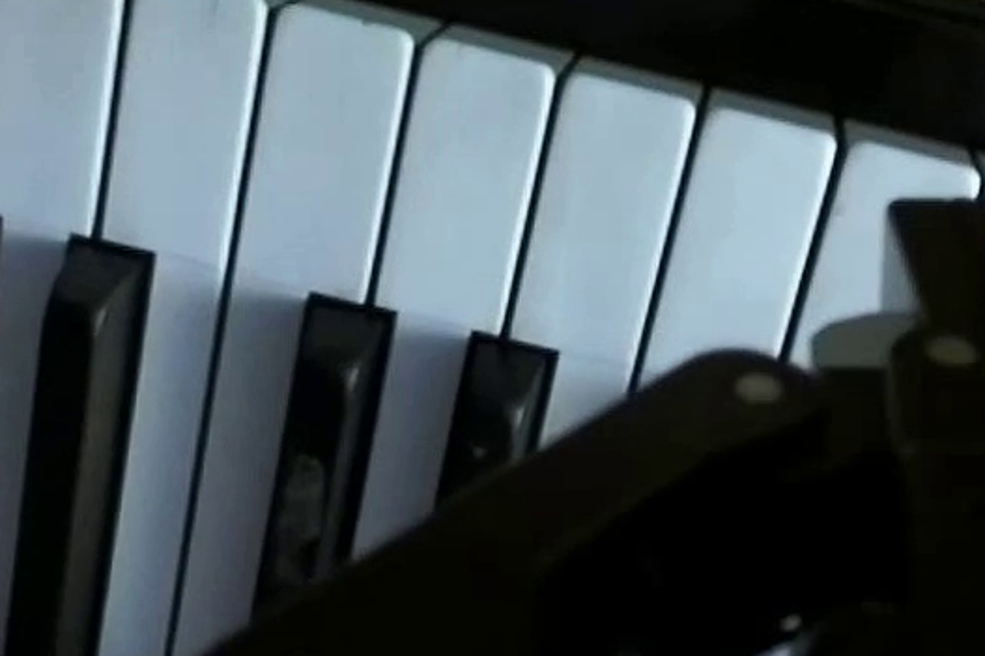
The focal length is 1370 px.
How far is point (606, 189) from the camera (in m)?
0.23
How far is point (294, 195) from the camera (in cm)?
23.0
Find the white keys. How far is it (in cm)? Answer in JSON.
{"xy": [599, 195], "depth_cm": 22.7}
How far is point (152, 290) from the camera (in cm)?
23.6
